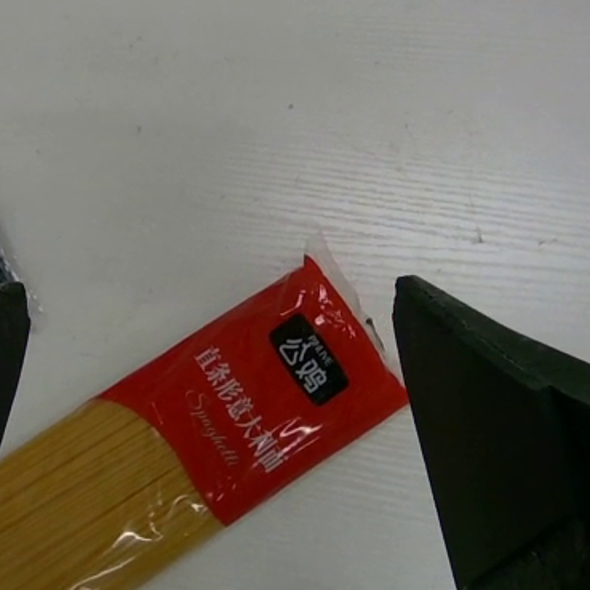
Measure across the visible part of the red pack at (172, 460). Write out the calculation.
Actual span ≈ 8.0 cm
Opposite edges: (119, 380), (218, 529)
Apparent span = sqrt((218 - 119)^2 + (529 - 380)^2) = 179 px
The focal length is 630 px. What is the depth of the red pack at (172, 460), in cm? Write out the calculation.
Depth = focal length * actual span / apparent span = 630 * 8.0 / 179 = 28.2 cm
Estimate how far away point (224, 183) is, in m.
0.348
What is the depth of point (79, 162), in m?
0.362
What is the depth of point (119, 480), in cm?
28.3
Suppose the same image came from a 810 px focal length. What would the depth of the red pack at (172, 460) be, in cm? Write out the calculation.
Depth = focal length * actual span / apparent span = 810 * 8.0 / 179 = 36.2 cm
